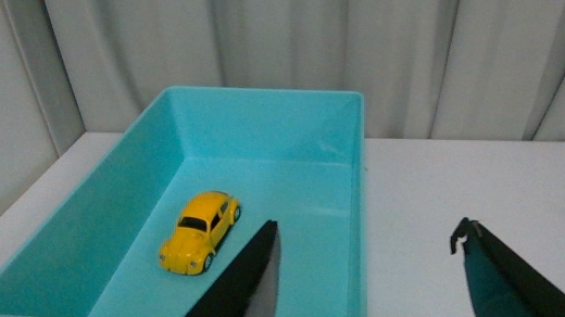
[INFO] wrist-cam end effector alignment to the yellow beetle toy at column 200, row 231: 123 mm left, then 211 mm down
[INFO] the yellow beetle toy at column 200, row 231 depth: 400 mm
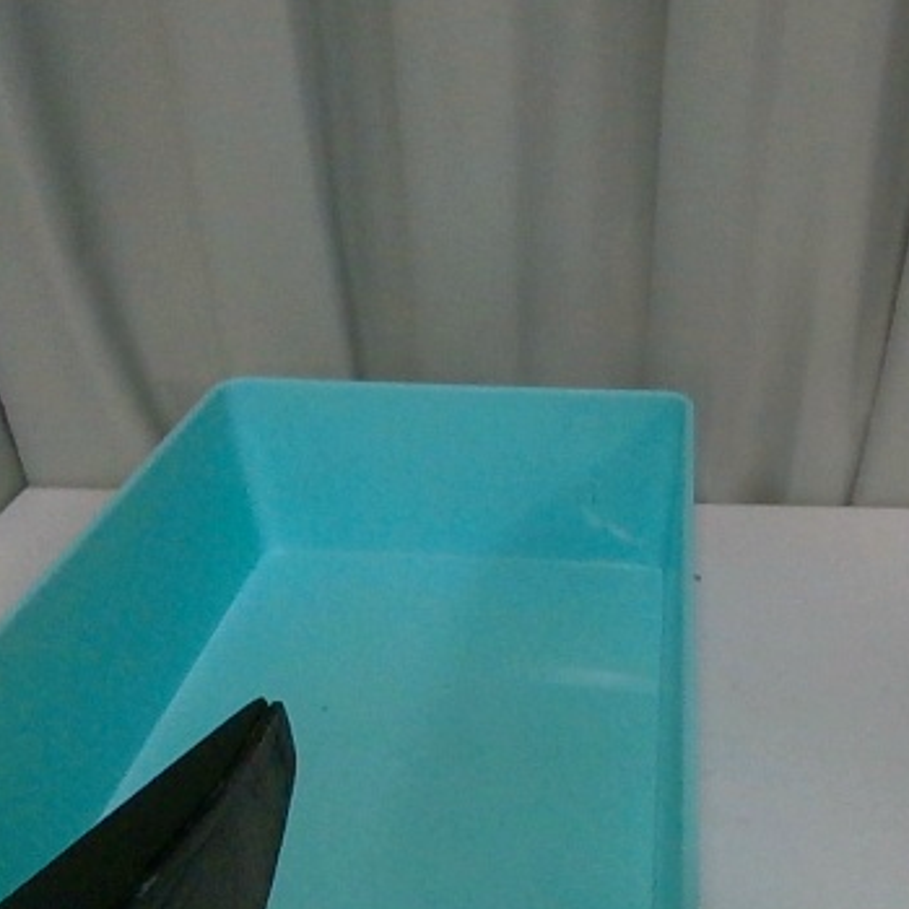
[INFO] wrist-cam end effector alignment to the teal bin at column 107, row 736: 205 mm left, then 222 mm down
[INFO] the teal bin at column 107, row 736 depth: 412 mm
